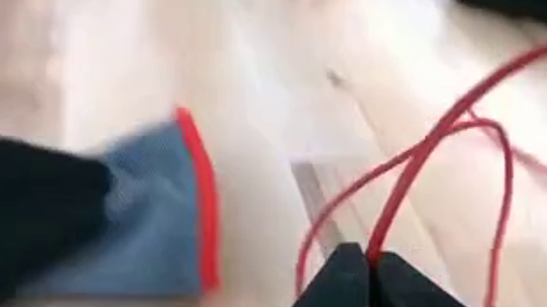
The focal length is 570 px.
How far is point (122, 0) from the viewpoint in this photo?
329 mm

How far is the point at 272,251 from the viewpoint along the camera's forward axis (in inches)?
8.02

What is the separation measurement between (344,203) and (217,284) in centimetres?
6.9

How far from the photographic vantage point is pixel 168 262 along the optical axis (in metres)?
0.179

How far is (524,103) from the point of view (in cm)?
28.8

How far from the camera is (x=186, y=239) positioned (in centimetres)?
18.0

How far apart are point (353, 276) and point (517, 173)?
185 millimetres

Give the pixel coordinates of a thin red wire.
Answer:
(509, 166)

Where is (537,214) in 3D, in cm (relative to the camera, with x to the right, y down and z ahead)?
(10.9, 2.5, 22.7)

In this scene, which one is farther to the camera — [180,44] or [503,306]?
[180,44]

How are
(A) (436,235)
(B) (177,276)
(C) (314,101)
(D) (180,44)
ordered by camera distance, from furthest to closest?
1. (D) (180,44)
2. (C) (314,101)
3. (A) (436,235)
4. (B) (177,276)

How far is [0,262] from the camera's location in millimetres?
175

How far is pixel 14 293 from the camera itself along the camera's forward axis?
17.5 cm

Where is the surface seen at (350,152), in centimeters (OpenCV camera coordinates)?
(3.4, 0.0, 24.8)

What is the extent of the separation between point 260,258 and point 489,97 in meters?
0.160

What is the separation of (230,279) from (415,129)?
0.120m

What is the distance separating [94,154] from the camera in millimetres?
217
